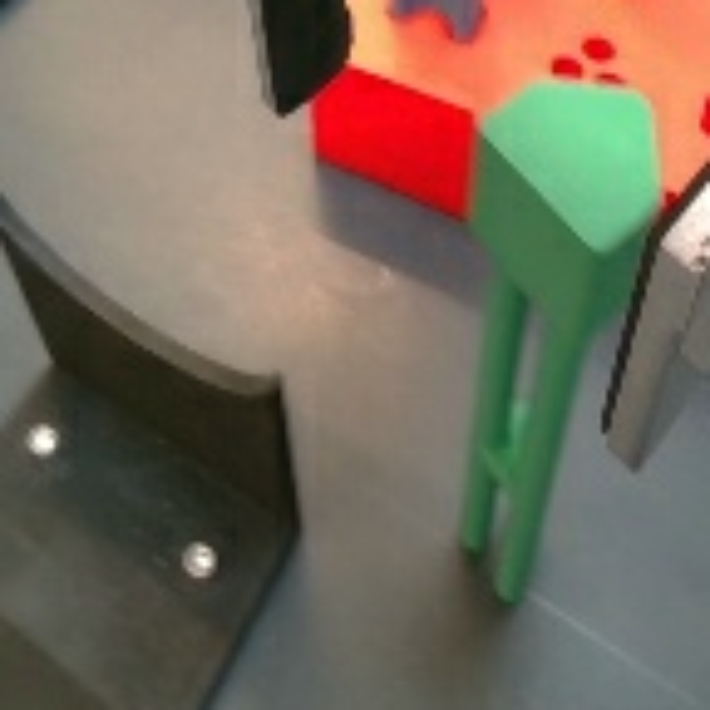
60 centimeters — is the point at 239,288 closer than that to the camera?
yes
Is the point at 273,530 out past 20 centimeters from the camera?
yes
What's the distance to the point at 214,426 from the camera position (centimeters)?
Close to 27.1 centimeters.
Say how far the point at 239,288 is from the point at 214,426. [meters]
roughly 0.091 meters
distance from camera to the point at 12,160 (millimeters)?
Roughly 395 millimeters from the viewpoint.
